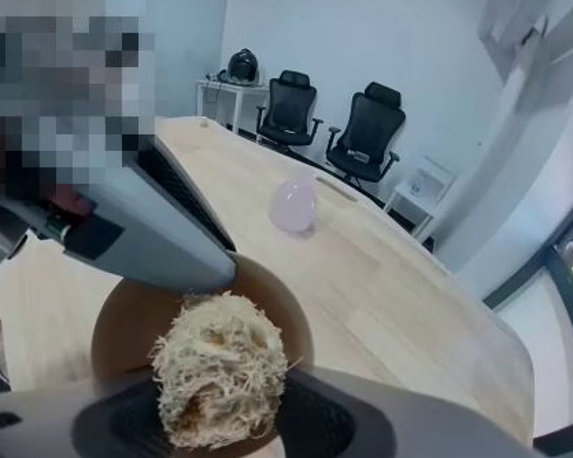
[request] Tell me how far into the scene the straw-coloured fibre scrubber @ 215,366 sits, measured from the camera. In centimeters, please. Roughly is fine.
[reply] About 5 cm.
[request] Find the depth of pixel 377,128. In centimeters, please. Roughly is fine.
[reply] About 195 cm.
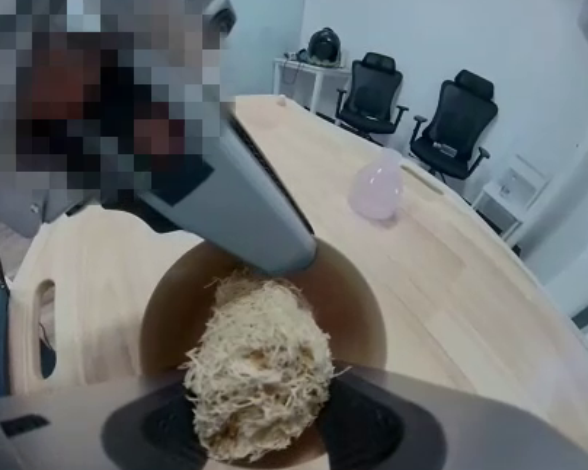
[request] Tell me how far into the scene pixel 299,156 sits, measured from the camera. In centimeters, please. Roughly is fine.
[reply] About 43 cm.
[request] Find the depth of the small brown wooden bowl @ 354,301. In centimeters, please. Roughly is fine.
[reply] About 10 cm.
